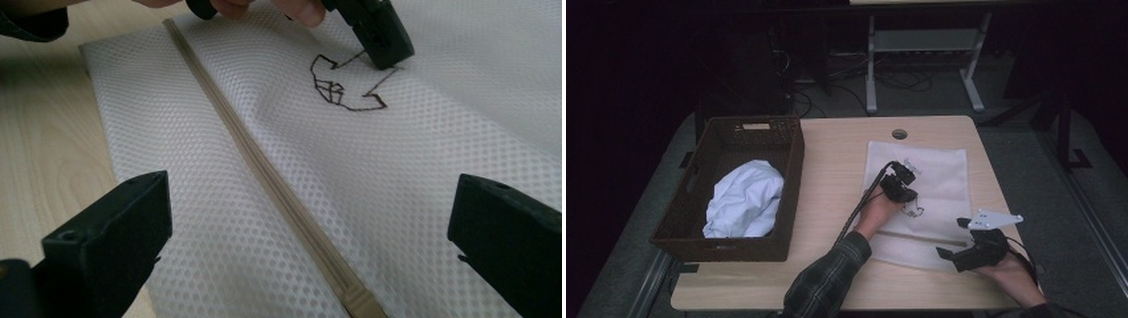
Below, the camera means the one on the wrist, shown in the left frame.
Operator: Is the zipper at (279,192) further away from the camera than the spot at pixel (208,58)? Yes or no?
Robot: no
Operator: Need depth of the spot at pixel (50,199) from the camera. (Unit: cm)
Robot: 15.3 centimetres
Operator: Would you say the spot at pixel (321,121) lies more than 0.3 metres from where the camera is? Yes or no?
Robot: no
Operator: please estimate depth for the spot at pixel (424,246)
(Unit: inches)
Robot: 5.1 inches
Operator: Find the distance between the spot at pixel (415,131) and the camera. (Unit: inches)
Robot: 6.6 inches
